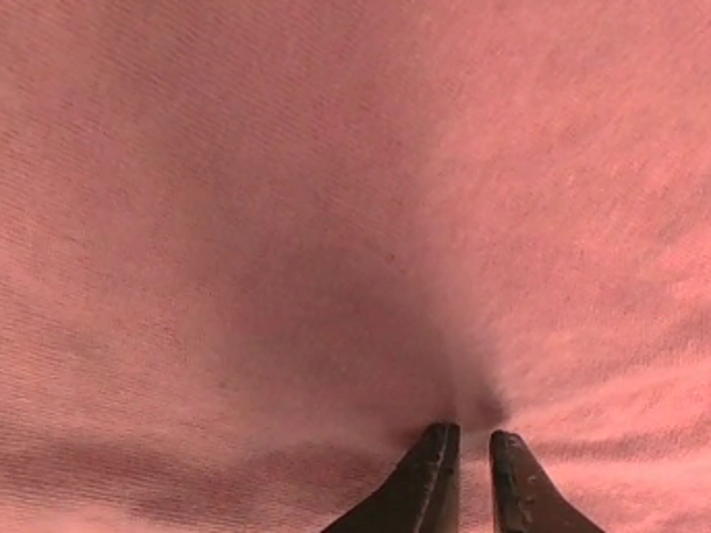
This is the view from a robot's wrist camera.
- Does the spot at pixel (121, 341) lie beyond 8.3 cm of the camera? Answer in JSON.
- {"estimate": true}
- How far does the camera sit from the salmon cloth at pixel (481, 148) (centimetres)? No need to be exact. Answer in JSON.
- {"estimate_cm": 12}
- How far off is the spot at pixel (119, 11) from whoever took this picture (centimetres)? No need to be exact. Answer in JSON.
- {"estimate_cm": 10}
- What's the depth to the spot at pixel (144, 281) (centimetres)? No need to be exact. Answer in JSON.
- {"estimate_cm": 12}
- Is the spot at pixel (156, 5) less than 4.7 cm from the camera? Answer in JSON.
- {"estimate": false}
